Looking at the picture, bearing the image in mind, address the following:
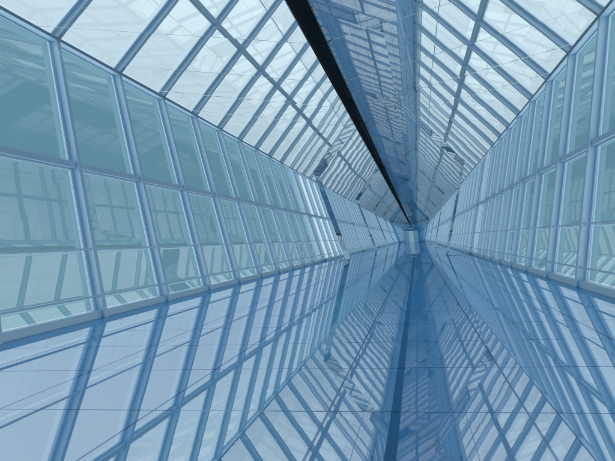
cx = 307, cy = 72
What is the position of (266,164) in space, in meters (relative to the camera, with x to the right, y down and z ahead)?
(-2.95, 6.71, 37.06)

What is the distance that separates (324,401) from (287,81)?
22.3ft

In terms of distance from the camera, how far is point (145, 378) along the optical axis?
11.9ft

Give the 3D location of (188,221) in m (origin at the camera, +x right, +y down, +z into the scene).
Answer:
(-2.69, 3.40, 11.55)

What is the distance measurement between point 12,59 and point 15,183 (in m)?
12.3

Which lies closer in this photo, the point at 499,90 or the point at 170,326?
the point at 170,326

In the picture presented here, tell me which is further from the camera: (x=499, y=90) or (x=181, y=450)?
(x=499, y=90)

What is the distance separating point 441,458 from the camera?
81.4 inches

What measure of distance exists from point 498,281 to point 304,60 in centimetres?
573

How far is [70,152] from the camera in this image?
819cm

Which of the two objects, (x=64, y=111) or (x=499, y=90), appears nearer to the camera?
(x=64, y=111)

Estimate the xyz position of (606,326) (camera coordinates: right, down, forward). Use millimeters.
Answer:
(2733, 2326, 4641)

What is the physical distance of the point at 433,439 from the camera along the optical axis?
89.5 inches

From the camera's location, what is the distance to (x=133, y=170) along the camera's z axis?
9982 mm

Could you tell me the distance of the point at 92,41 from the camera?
8746mm

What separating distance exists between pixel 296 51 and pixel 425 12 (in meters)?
1.97

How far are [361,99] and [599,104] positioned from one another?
13.9 feet

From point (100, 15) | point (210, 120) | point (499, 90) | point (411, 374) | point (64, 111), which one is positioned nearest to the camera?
point (411, 374)

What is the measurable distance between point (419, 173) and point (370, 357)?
72.1 ft

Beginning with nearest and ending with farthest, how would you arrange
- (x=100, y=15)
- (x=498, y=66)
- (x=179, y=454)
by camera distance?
(x=179, y=454)
(x=100, y=15)
(x=498, y=66)

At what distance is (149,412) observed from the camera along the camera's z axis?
2.86 meters

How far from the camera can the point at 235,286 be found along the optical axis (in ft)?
38.1

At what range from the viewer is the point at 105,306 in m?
7.33
